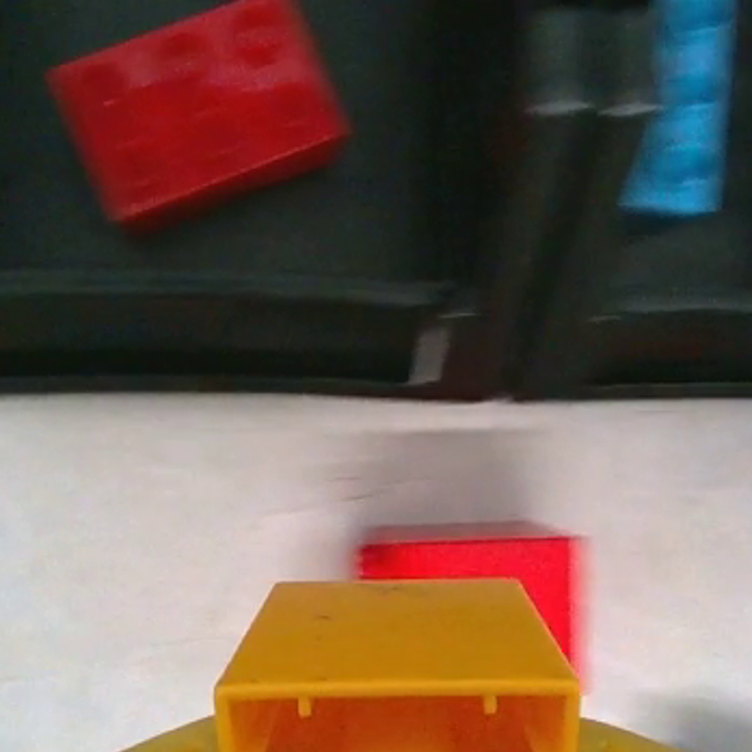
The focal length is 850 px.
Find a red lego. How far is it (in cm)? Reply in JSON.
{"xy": [212, 109], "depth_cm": 16.6}
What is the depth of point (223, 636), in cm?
18.9
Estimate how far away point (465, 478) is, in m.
0.197
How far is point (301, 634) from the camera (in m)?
0.083
